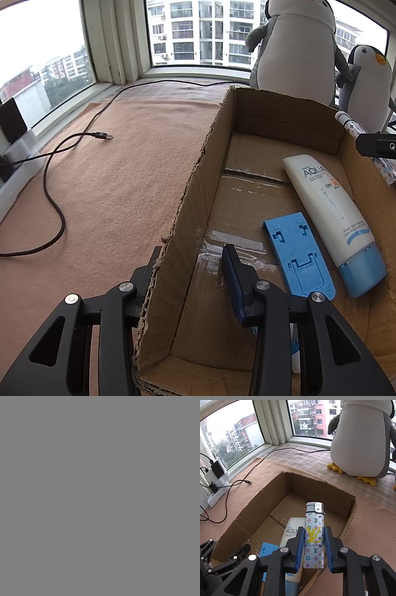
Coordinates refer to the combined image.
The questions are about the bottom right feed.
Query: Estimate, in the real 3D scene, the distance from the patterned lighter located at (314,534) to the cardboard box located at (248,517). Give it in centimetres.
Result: About 15.0 centimetres, straight-line.
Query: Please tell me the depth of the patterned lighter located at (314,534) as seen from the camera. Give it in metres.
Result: About 0.109 metres.
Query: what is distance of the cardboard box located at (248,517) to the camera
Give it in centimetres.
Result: It's 19.9 centimetres away.
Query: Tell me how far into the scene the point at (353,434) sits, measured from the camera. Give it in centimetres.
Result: Approximately 18.8 centimetres.
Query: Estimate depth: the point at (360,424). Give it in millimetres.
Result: Its depth is about 162 millimetres.
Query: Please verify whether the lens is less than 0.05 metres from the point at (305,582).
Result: No.
